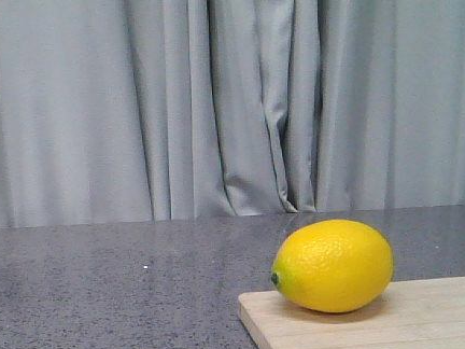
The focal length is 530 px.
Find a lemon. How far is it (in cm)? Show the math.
Location: (332, 266)
Edges: (272, 266), (393, 266)
Span in the image = 393 - 272 = 121 px
Actual span: about 8.1 cm
Depth = focal length * actual span / span in the image = 530 * 8.1 / 121 = 35.5 cm
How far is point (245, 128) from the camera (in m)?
0.711
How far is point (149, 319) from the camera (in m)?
0.431
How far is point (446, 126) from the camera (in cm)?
75.7
